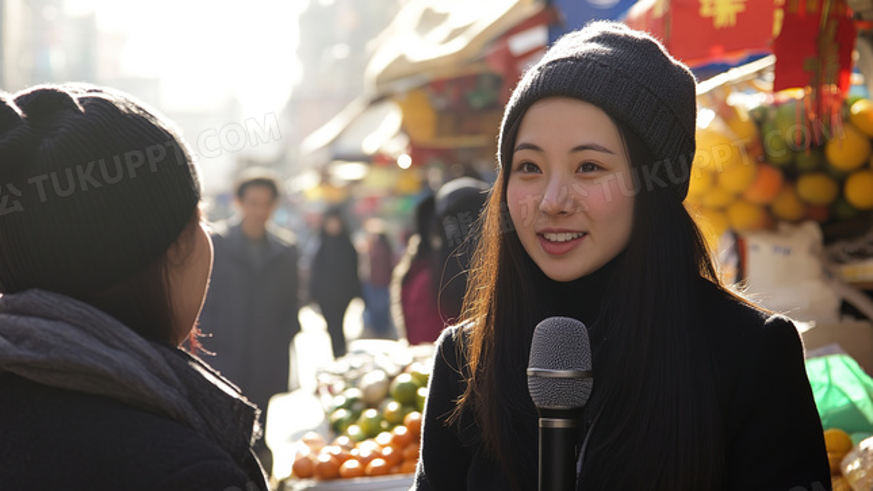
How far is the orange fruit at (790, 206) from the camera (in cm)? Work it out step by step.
Edges: (788, 185), (788, 221)
Actual size ≈ 17.3 cm
Size in the image = 221 - 185 = 36 px
Focal length ≈ 1060 px
Distance = focal length × actual size / size in the image = 1060 × 17.3 / 36 = 509.4 cm
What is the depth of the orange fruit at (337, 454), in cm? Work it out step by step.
Edges: (321, 451), (351, 456)
Actual size ≈ 13.8 cm
Size in the image = √((351 - 321)² + (456 - 451)²) = 30 px
Distance = focal length × actual size / size in the image = 1060 × 13.8 / 30 = 487.6 cm
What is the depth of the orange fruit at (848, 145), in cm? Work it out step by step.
Edges: (863, 134), (831, 167)
Actual size ≈ 20.5 cm
Size in the image = √((863 - 831)² + (167 - 134)²) = 46 px
Distance = focal length × actual size / size in the image = 1060 × 20.5 / 46 = 472.4 cm
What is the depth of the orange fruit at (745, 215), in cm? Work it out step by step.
Edges: (726, 215), (768, 215)
Actual size ≈ 20.0 cm
Size in the image = 768 - 726 = 42 px
Distance = focal length × actual size / size in the image = 1060 × 20.0 / 42 = 504.8 cm
